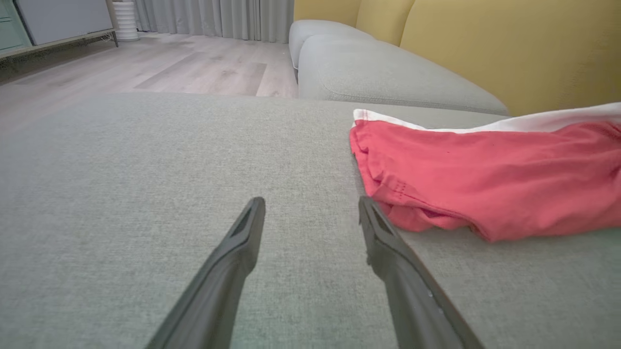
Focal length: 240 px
What's the depth to the spot at pixel (170, 158)?
From where the picture was taken, the spot at pixel (170, 158) is about 0.215 m away.
how far behind the spot at pixel (234, 191), depth-wise, is the spot at pixel (251, 91)?
The front-to-back separation from the spot at pixel (234, 191) back to the spot at pixel (251, 91) is 1.346 m.
closer one? the spot at pixel (347, 139) / the spot at pixel (160, 41)
Of the spot at pixel (160, 41) and the spot at pixel (347, 139), the one nearer the lens is the spot at pixel (347, 139).
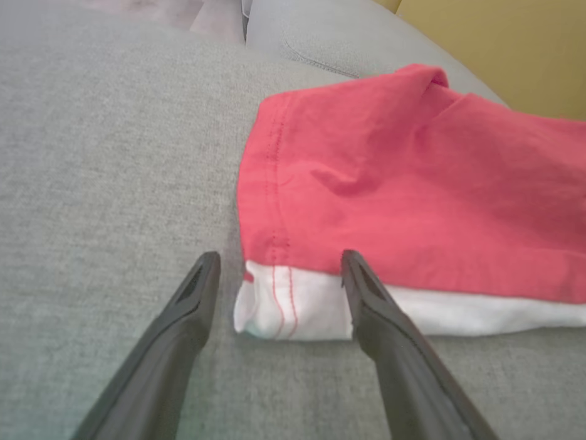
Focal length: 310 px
What's the depth to the spot at pixel (390, 268)?
From where the picture was taken, the spot at pixel (390, 268) is about 0.122 m away.
how far behind the spot at pixel (554, 412), depth-wise, is the spot at pixel (319, 112)?
The front-to-back separation from the spot at pixel (554, 412) back to the spot at pixel (319, 112) is 0.049 m.
closer one? the spot at pixel (268, 41) / the spot at pixel (355, 186)
Of the spot at pixel (355, 186) and the spot at pixel (268, 41), the one nearer the lens is the spot at pixel (355, 186).
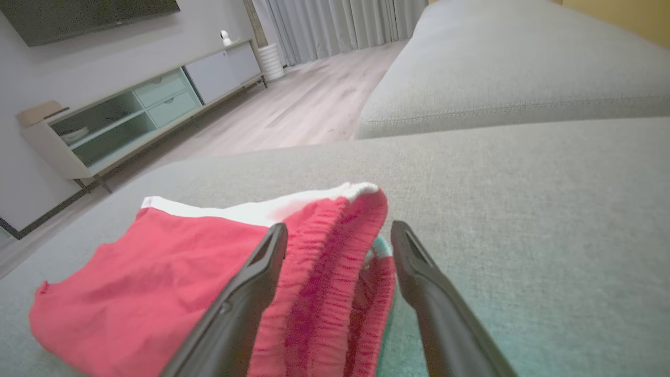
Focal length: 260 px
What's the depth to the spot at pixel (580, 26)?
From where the picture was taken, the spot at pixel (580, 26) is about 0.529 m away.
how far behind the spot at pixel (238, 251), depth-wise, is the spot at pixel (609, 134)?
The front-to-back separation from the spot at pixel (238, 251) back to the spot at pixel (609, 134) is 0.036 m.
closer one? the spot at pixel (232, 82) / the spot at pixel (564, 305)
Of the spot at pixel (564, 305) and the spot at pixel (232, 82), the one nearer the lens is the spot at pixel (564, 305).
